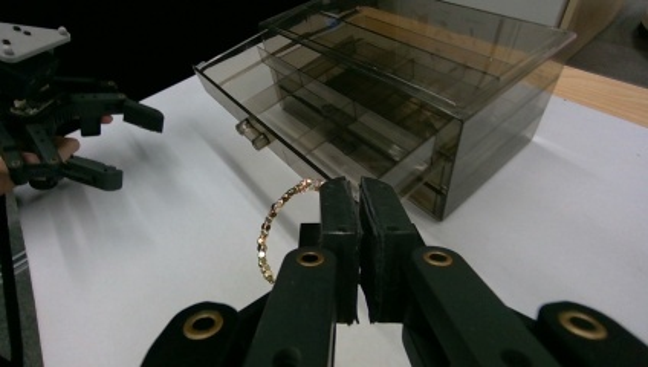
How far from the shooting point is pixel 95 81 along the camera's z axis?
33.4cm

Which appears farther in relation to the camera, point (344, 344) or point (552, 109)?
point (552, 109)

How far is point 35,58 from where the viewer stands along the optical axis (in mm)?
272

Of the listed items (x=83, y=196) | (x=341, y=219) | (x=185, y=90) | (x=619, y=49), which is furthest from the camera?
(x=619, y=49)

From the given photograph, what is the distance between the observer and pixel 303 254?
72 millimetres

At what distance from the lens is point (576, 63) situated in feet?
4.480

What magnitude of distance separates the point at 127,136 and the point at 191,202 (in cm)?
17.0

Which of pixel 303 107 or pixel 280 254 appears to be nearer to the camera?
pixel 280 254

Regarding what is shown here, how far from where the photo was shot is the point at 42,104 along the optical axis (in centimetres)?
28.9

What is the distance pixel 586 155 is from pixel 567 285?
0.136 m

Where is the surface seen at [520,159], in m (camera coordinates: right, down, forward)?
(0.180, -0.021, 0.301)

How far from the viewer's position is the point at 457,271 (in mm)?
65

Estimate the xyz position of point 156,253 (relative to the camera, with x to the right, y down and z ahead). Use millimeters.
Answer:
(-147, 62, 292)

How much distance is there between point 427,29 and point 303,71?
13.6cm

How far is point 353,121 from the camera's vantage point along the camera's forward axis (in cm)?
28.0

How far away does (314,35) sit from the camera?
352 millimetres

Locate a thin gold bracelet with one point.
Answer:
[266,225]

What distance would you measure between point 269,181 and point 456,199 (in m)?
0.173
